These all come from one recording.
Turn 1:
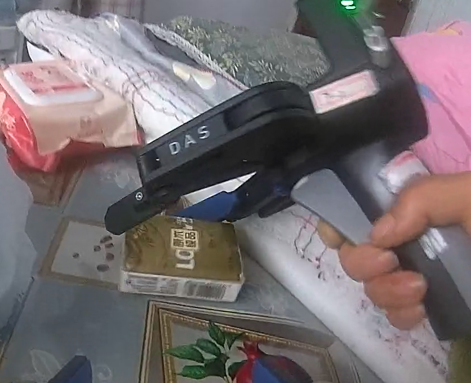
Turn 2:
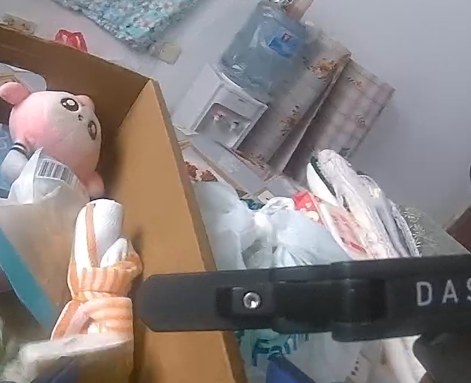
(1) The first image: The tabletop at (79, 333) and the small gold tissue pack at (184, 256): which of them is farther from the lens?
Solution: the small gold tissue pack
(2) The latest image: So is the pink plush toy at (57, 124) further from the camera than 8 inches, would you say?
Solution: yes
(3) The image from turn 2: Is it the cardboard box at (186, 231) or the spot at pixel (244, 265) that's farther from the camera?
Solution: the spot at pixel (244, 265)
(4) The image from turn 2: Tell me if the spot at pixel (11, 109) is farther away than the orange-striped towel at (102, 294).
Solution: yes
